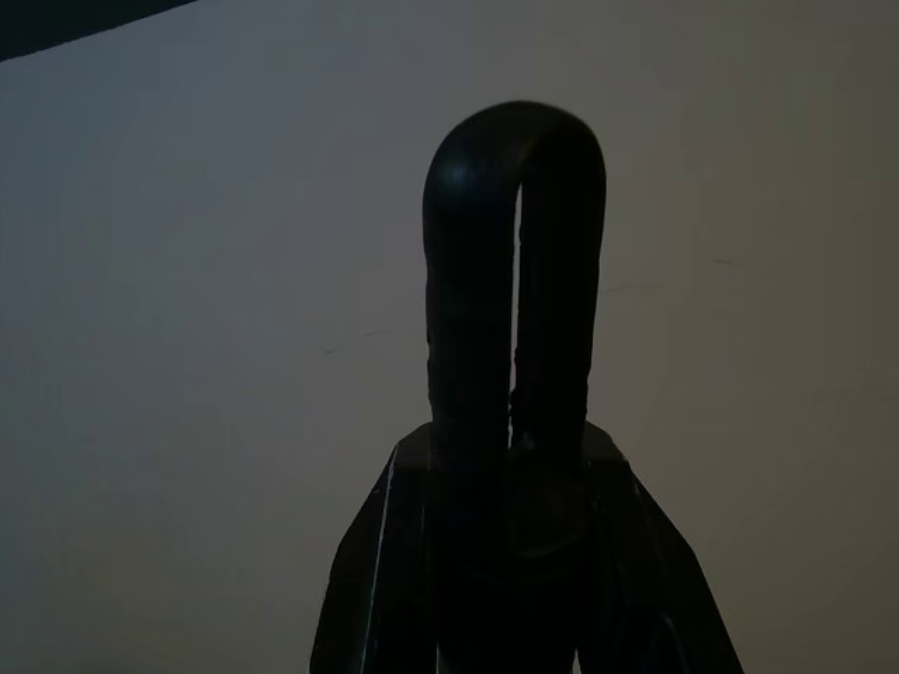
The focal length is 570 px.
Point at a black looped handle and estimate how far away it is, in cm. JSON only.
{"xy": [559, 305], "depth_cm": 6.7}
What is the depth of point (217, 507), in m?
0.38
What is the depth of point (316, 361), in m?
0.34
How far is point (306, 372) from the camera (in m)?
0.35
